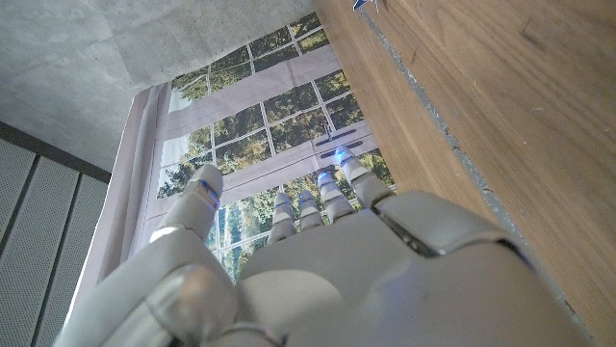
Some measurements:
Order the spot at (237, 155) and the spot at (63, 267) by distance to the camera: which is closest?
The spot at (237, 155).
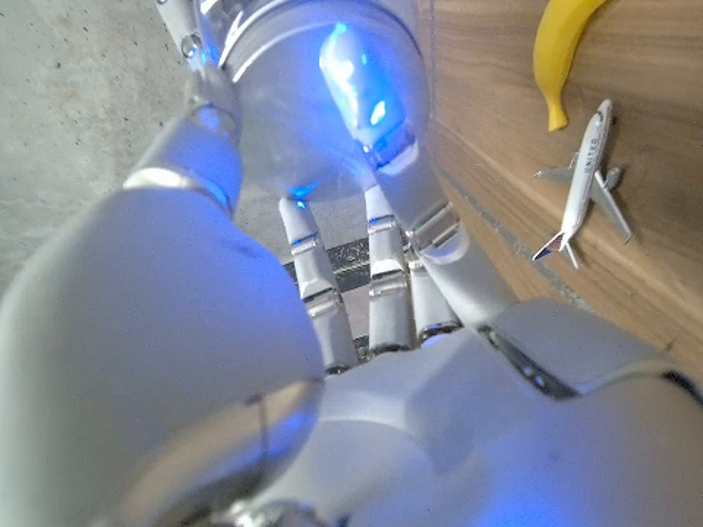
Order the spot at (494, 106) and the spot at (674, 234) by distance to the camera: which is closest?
The spot at (674, 234).
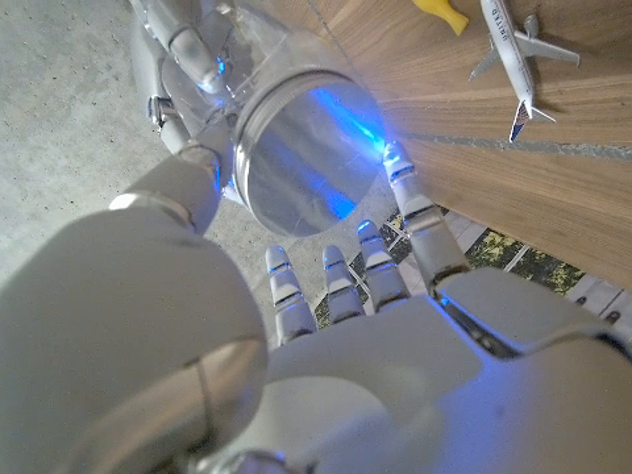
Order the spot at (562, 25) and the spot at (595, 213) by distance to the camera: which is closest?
The spot at (562, 25).
